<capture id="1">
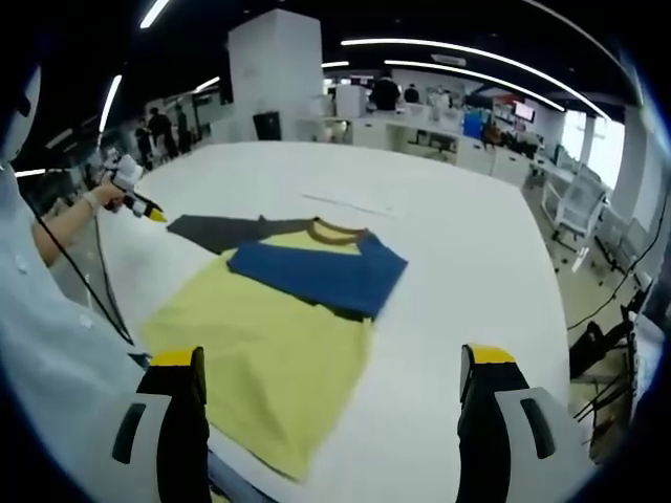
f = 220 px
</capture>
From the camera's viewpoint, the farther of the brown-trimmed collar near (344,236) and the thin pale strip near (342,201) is the thin pale strip.
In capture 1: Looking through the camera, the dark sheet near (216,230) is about 52cm away.
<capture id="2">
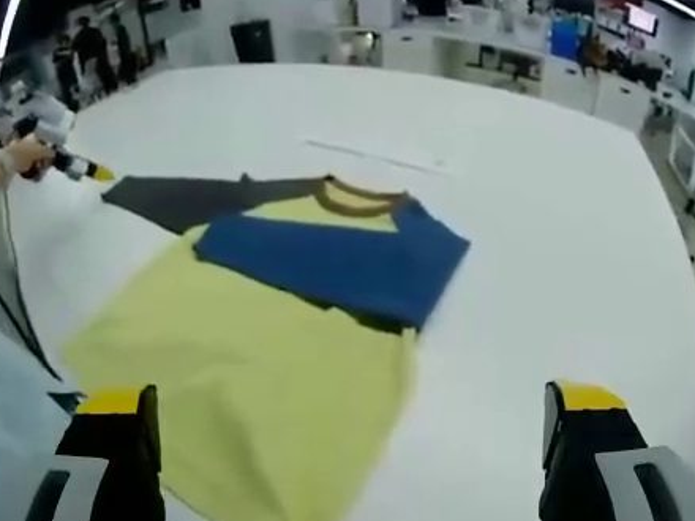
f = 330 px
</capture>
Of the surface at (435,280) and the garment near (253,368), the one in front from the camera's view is the garment near (253,368).
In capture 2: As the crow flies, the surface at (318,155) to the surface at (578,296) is 46cm.
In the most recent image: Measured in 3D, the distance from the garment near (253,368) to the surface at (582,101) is 231cm.
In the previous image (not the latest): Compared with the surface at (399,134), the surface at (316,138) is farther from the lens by 51cm.
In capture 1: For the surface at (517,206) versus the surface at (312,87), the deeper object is the surface at (312,87).
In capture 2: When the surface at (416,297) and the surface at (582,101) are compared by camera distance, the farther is the surface at (582,101).
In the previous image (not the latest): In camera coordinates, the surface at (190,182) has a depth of 85cm.
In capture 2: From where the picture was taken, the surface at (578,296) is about 32cm away.
